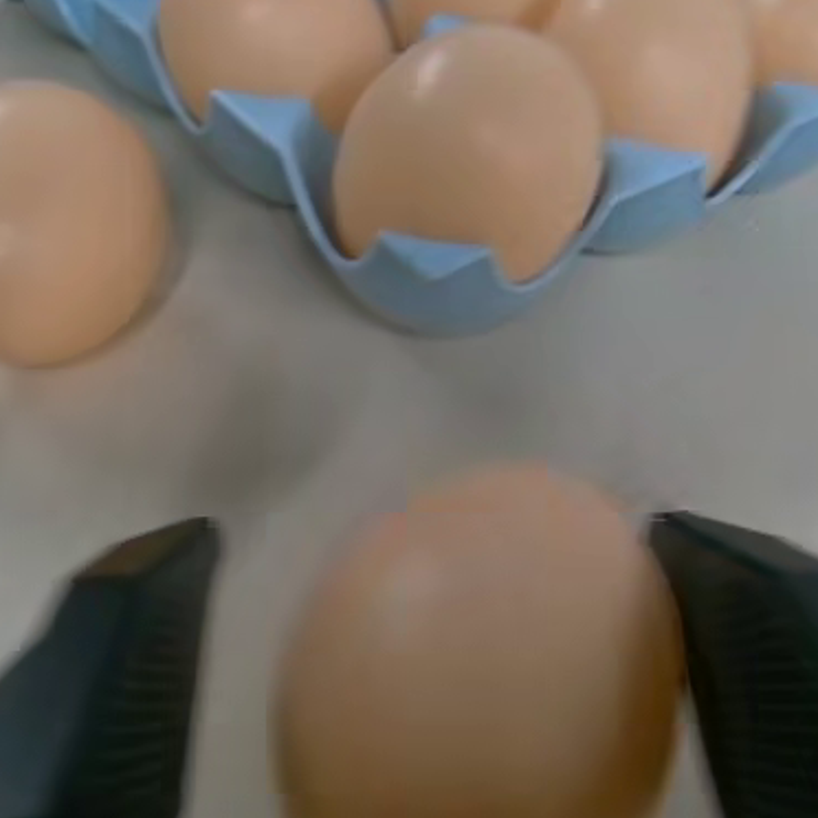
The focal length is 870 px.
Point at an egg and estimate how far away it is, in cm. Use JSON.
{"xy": [482, 673], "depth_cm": 7.7}
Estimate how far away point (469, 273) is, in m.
0.123
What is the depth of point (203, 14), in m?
0.141
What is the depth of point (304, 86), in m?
0.144
